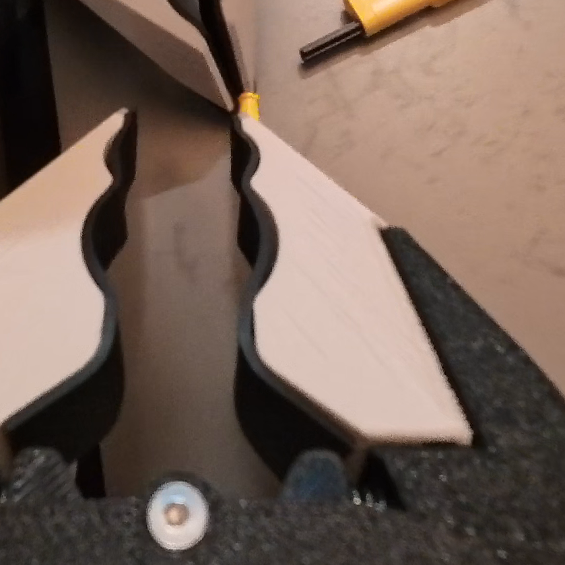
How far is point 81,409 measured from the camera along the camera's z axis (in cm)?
7.0

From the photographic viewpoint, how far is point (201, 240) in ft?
0.515

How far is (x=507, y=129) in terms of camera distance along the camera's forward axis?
153 mm

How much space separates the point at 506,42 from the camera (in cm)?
15.5

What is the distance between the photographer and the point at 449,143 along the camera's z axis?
0.154 m

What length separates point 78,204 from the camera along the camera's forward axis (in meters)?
0.094

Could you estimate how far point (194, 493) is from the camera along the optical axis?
2.46 inches

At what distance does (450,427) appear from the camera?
7.3 centimetres
